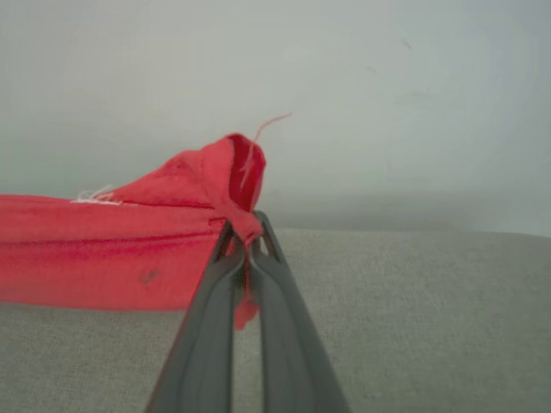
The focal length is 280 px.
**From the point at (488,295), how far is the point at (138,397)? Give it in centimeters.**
26.8 cm

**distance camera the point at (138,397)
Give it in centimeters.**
17.4 cm

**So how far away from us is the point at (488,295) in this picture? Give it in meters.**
0.234 m

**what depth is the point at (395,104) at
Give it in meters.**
0.322 m

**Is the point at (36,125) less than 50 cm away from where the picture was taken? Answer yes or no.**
Yes

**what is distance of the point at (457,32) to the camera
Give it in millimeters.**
269 mm

